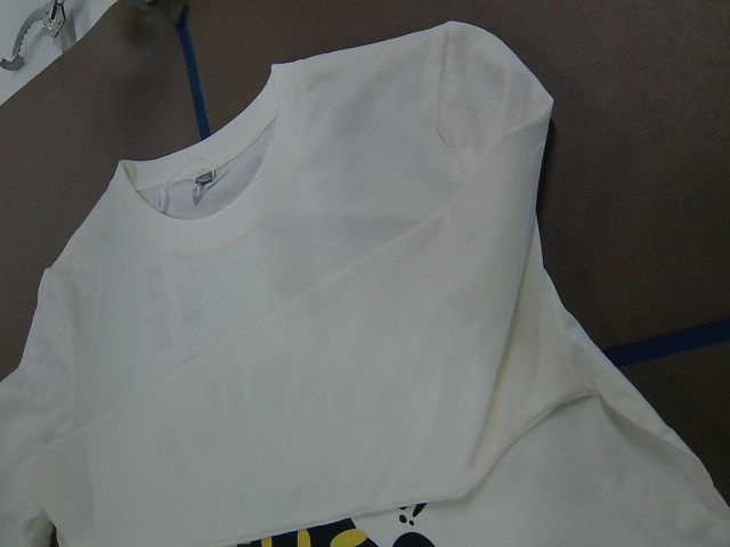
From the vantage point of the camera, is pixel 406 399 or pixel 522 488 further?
pixel 406 399

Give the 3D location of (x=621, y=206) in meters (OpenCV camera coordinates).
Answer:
(0.131, -0.034, 0.272)

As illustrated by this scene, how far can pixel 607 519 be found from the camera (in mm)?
259

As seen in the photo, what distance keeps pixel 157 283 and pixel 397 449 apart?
23.7 centimetres

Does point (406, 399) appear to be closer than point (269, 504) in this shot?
Yes

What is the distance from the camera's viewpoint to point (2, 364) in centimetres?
51.3

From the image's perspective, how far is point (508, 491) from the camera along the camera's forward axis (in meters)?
0.282

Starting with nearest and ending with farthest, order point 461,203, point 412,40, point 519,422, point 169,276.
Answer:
point 519,422, point 461,203, point 412,40, point 169,276

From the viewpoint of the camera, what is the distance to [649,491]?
251 mm

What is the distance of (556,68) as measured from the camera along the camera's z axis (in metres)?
0.294

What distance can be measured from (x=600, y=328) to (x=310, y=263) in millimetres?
182

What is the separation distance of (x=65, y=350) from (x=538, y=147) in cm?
42.7

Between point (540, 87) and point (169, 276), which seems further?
point (169, 276)

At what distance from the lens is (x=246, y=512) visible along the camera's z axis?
0.360 m

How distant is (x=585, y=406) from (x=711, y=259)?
0.093m

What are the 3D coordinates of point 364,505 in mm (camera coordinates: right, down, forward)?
(-1, 142, 320)

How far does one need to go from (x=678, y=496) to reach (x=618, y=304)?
0.304 feet

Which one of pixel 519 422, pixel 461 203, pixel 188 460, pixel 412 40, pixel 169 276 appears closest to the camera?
pixel 519 422

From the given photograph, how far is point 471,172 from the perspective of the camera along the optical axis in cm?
30.5

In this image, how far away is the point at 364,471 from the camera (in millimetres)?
320

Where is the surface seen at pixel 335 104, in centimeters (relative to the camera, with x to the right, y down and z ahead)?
(-2.1, -11.4, 35.9)

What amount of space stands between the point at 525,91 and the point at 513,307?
0.385ft

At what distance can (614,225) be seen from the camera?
273 mm
